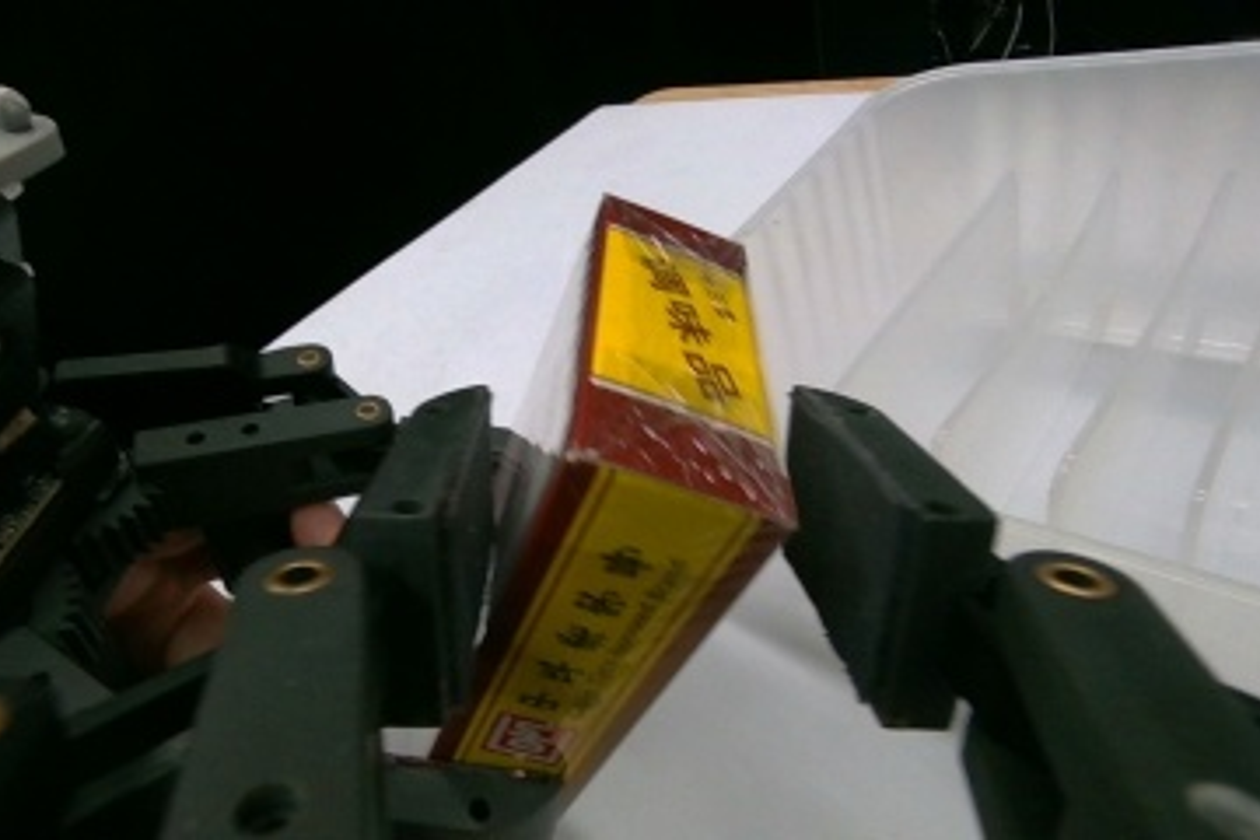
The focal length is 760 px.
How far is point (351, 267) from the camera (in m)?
1.256
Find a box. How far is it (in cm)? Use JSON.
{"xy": [649, 505], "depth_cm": 7.2}
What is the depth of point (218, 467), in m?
0.145
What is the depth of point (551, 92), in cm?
145.5
